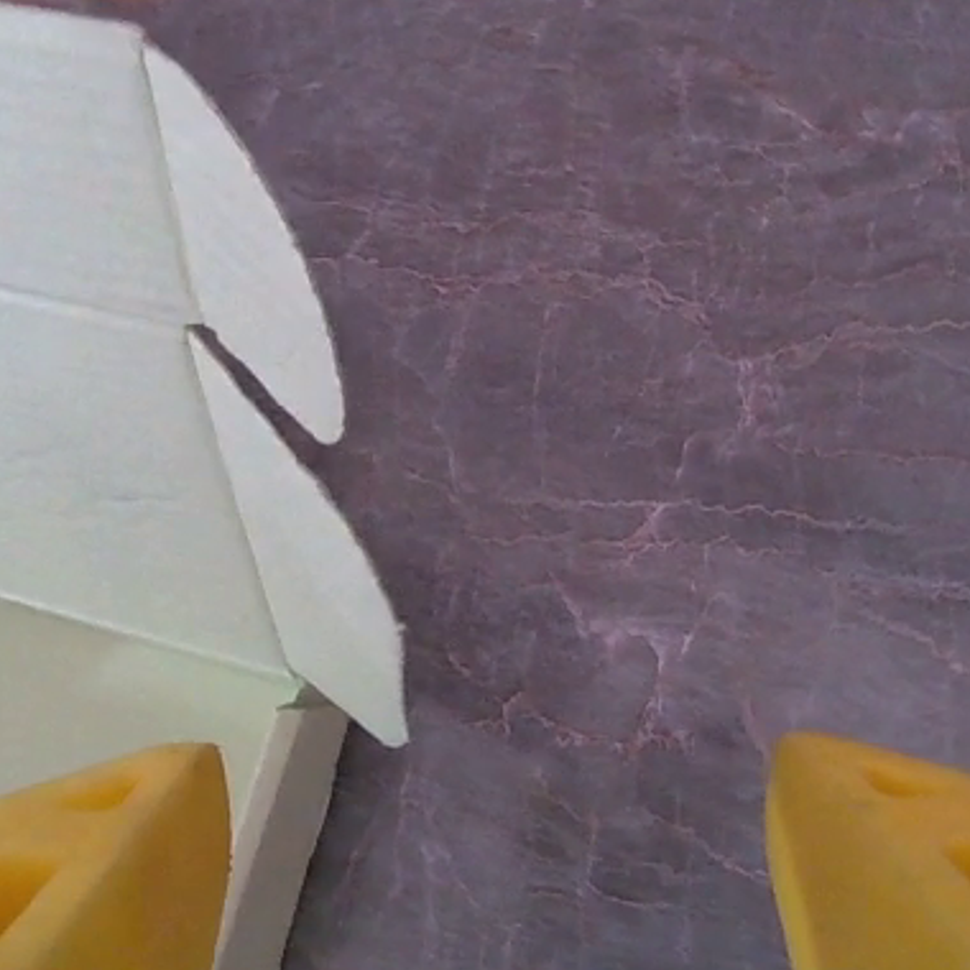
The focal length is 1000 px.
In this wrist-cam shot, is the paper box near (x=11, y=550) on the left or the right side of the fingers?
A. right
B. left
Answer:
B
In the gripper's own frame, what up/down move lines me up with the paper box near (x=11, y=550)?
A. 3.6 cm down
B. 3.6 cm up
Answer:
A
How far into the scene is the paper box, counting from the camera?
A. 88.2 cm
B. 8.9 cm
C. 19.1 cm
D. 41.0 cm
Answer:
C
